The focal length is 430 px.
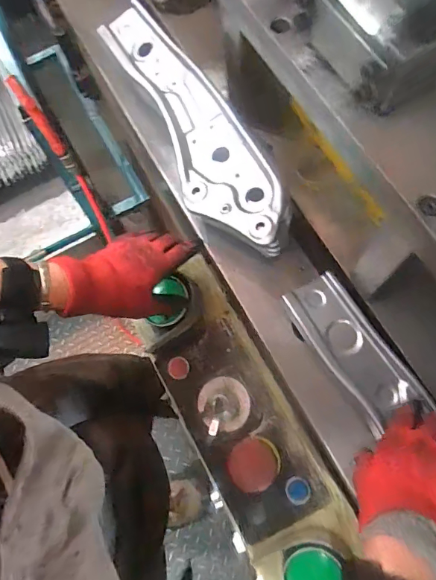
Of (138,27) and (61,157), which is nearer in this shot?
(138,27)

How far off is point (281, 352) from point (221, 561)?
0.90 m

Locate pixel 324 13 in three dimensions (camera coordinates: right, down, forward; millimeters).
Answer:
(96, -250, 385)

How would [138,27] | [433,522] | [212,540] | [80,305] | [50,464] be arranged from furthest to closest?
1. [212,540]
2. [138,27]
3. [80,305]
4. [433,522]
5. [50,464]

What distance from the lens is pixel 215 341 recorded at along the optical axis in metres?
0.59

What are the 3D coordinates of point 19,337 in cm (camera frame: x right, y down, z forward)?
(-19.1, 4.5, 41.7)

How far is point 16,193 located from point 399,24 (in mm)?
1044

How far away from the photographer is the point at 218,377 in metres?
0.57

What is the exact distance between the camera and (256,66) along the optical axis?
517 mm

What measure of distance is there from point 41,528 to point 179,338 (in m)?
0.38

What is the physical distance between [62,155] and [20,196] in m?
0.43

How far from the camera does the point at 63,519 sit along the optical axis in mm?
236

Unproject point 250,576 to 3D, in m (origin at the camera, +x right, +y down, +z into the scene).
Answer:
(0.087, 0.765, 1.172)

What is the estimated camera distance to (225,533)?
1190 millimetres

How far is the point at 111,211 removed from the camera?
1.13 m

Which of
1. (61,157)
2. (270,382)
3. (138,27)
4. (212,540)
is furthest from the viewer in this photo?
(212,540)

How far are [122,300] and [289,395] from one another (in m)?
0.25

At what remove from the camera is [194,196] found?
55.0 cm

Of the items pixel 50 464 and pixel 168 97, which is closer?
pixel 50 464

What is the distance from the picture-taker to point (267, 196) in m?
0.53

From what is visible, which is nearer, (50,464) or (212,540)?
(50,464)

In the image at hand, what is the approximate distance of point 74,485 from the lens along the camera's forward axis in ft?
0.83

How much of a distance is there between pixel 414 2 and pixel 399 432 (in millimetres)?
379
